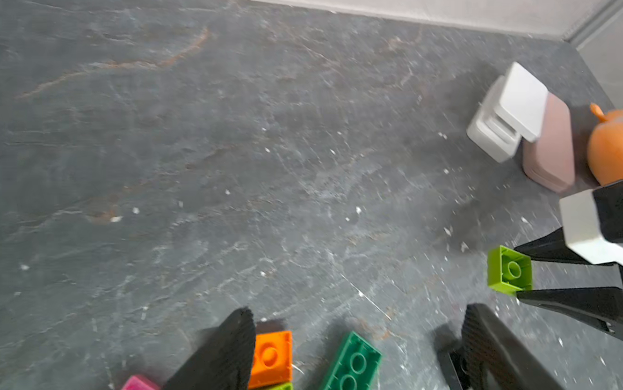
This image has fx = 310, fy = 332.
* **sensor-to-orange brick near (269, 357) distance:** 0.270 metres
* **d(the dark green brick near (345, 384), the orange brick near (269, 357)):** 0.063 metres
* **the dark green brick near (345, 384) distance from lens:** 0.268 metres
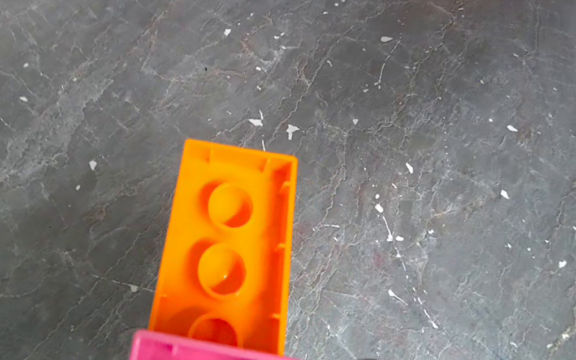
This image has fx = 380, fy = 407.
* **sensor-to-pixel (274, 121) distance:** 0.262 metres
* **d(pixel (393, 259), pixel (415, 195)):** 0.044 metres
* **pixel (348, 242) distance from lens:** 0.242 metres
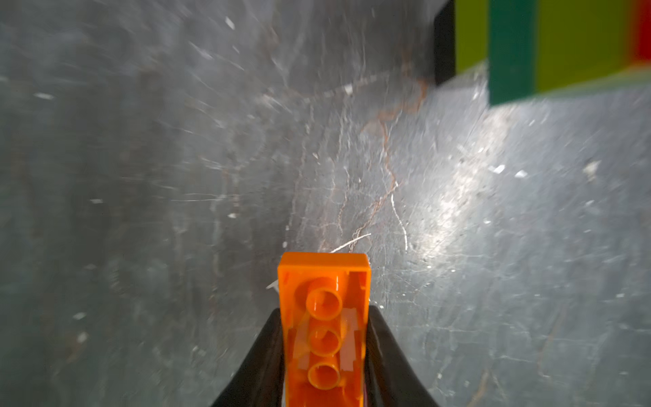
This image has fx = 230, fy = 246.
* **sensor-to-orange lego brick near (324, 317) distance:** 0.076 metres
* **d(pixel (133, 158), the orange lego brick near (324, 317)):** 0.132 metres
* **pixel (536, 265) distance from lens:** 0.134 metres
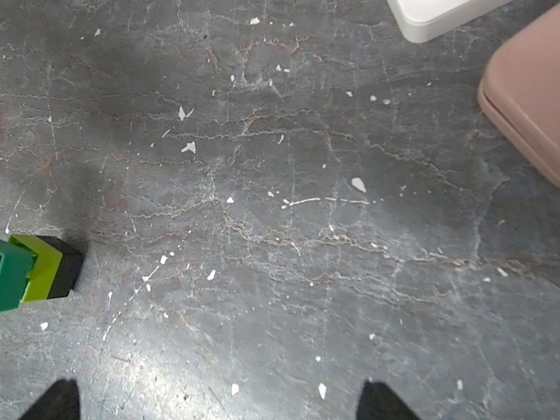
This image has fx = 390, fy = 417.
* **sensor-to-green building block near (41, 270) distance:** 0.238 metres
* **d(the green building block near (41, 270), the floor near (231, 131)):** 0.151 metres
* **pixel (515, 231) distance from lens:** 0.205 metres
